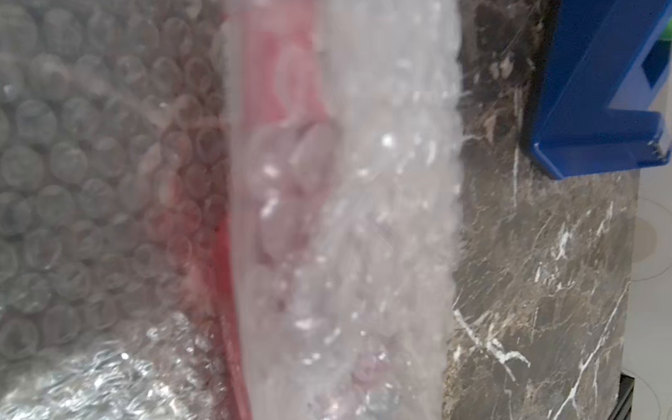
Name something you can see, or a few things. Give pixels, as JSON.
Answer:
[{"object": "bubble wrap", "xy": [374, 205]}]

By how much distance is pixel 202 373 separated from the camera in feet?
0.443

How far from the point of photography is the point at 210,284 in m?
0.136

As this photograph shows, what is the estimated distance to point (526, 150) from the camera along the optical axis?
300mm

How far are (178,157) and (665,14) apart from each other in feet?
0.893

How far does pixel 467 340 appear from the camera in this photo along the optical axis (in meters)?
0.265

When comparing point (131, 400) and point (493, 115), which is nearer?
point (131, 400)

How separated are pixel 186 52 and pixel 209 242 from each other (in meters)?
0.055

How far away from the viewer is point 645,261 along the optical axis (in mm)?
571

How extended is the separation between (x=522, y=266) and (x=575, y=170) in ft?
0.220

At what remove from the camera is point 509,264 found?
29.9 cm

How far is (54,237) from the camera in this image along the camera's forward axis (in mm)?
103

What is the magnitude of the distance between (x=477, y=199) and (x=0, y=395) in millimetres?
241

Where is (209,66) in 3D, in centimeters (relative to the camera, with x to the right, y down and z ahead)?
(-4.0, -4.1, 13.4)

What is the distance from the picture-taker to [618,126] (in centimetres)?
26.0

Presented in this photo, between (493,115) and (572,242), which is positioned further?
(572,242)

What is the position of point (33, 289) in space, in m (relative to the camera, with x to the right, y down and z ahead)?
(-0.078, 0.019, 0.099)

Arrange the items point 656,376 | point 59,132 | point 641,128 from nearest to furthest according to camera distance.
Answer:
point 59,132, point 641,128, point 656,376
